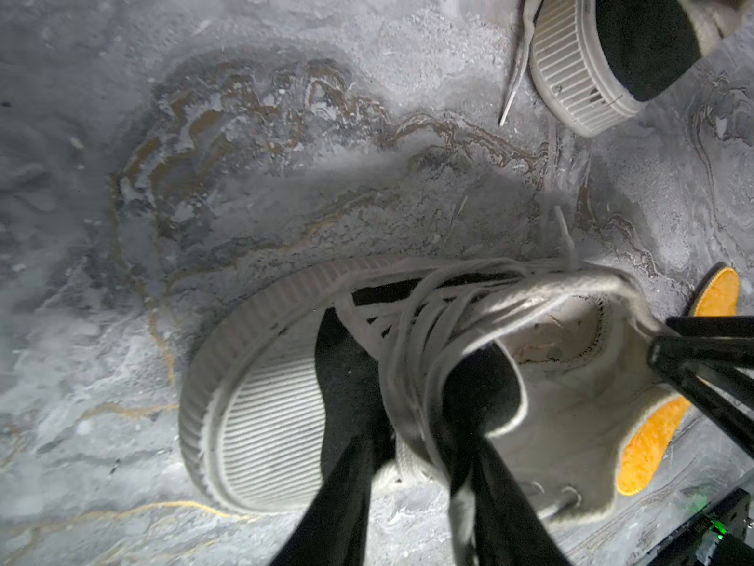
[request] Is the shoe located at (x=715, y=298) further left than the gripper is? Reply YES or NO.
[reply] NO
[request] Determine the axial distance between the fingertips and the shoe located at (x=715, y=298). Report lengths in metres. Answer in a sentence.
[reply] The forward offset of the shoe located at (x=715, y=298) from the gripper's fingertips along the tool axis is 0.21 metres.
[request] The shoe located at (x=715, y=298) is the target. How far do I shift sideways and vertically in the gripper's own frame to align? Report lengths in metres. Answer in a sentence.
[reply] The sideways and vertical offset from the gripper's axis to the shoe located at (x=715, y=298) is 0.29 metres to the right and 0.08 metres down.
